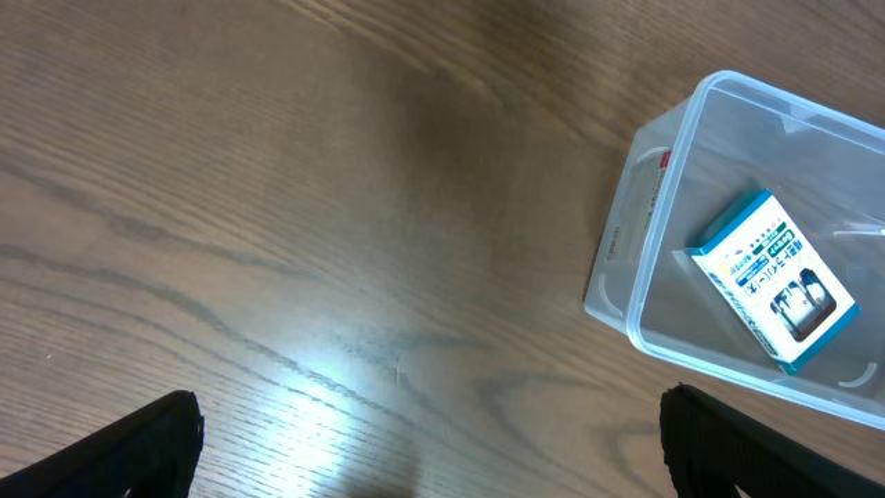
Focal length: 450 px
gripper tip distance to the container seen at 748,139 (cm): 40.1
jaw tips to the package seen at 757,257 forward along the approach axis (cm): 24.2
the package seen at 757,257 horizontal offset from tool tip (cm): right 24.5
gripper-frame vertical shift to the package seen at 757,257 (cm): down 8.8
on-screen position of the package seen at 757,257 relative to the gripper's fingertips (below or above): above
